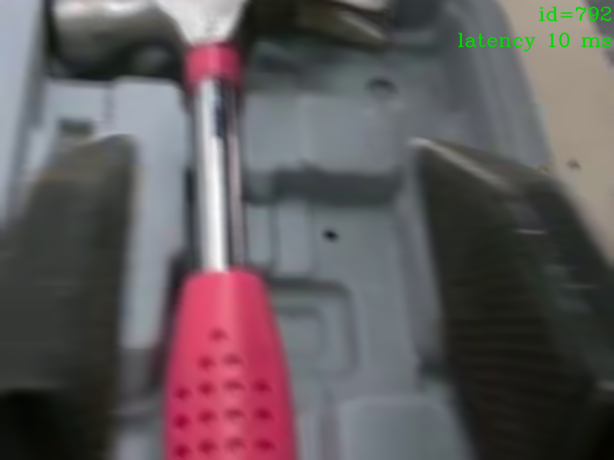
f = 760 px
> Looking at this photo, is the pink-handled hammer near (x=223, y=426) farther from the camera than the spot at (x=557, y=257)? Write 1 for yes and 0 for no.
1
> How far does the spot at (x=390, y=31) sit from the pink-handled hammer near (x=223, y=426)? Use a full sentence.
The actual distance between the pink-handled hammer near (x=223, y=426) and the spot at (x=390, y=31) is close to 10.8 cm.
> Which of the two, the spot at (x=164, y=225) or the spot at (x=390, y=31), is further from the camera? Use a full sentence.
Between the spot at (x=164, y=225) and the spot at (x=390, y=31), the more distant from the lens is the spot at (x=390, y=31).
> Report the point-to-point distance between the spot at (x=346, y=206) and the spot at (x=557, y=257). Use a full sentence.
Between the spot at (x=346, y=206) and the spot at (x=557, y=257), the distance is 9.5 cm.
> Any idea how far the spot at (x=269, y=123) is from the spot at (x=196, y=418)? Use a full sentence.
The distance from the spot at (x=269, y=123) to the spot at (x=196, y=418) is 6.5 cm.
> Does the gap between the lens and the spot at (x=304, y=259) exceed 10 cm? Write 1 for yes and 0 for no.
1
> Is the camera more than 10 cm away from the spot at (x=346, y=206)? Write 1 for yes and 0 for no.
1
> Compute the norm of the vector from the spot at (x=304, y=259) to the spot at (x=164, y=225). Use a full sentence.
The spot at (x=304, y=259) and the spot at (x=164, y=225) sit about 3.0 cm from each other.
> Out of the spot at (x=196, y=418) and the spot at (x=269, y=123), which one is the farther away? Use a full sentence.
Measured from the camera, the farther of the spot at (x=196, y=418) and the spot at (x=269, y=123) is the spot at (x=269, y=123).
